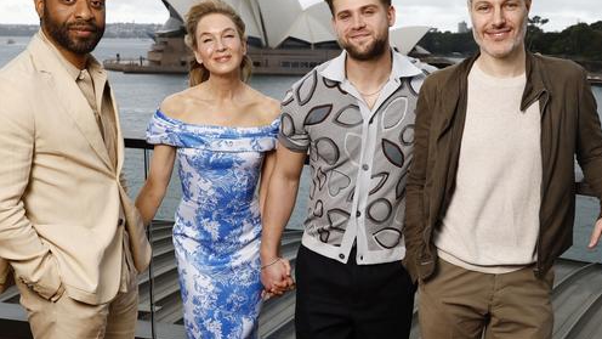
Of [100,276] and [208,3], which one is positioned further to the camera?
[208,3]

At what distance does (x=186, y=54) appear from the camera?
210 ft

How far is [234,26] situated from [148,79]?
211 ft

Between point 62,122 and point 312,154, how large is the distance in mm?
634

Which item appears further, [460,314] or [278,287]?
[278,287]

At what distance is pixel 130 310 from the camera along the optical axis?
72.1 inches

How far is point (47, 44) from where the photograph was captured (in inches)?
64.4

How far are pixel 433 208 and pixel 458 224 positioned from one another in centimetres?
8

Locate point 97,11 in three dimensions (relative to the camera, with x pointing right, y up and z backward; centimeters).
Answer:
(-50, 39, -167)

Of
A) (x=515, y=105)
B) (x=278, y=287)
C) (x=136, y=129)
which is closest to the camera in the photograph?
(x=515, y=105)

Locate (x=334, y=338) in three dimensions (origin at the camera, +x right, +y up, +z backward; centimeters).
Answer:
(9, -46, -185)

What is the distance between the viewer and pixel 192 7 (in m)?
1.98

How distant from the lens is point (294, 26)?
52734 mm

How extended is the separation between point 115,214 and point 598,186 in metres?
1.18

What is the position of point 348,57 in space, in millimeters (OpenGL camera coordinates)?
(129, 300, -1799)

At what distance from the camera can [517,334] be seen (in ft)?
5.32

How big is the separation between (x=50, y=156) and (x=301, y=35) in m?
53.0

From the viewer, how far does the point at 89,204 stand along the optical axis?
5.37 feet

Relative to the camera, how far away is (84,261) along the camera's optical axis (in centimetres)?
159

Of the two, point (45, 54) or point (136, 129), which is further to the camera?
point (136, 129)

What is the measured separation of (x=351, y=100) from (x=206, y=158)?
1.58ft

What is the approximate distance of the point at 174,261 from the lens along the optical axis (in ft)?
17.7

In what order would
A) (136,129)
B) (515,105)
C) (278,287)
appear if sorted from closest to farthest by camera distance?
(515,105) → (278,287) → (136,129)
